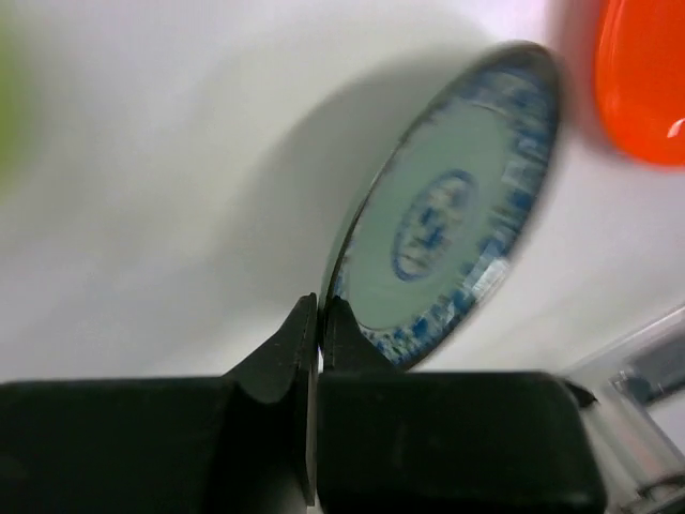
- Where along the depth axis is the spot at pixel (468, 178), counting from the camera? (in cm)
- about 17.0 cm
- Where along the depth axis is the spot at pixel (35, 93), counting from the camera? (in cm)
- about 15.1 cm
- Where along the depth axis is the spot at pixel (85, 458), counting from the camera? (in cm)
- about 3.1 cm
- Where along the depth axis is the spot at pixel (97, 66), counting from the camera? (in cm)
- about 14.9 cm
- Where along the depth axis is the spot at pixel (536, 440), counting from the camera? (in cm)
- about 3.1 cm
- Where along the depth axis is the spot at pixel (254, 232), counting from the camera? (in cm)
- about 20.1 cm
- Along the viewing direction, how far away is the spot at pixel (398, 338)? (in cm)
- about 20.5 cm
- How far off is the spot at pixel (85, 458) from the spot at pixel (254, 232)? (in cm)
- about 17.4 cm
